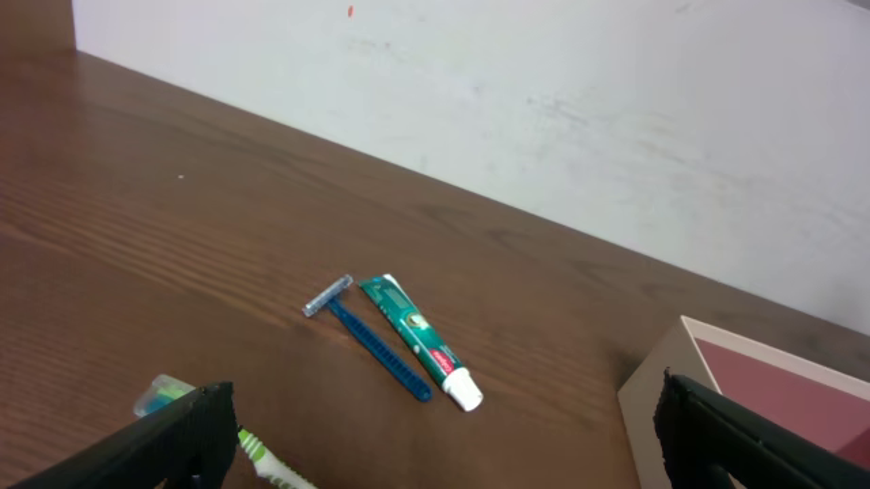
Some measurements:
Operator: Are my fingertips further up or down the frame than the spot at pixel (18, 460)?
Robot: Up.
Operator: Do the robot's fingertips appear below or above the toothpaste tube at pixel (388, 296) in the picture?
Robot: Below.
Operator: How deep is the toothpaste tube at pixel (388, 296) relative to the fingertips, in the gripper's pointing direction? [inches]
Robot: Approximately 9.2 inches.
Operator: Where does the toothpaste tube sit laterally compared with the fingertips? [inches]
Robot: Left: 1.6 inches.
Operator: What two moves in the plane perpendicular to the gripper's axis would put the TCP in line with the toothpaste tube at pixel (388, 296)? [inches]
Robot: Left: 1.6 inches, down: 4.9 inches.
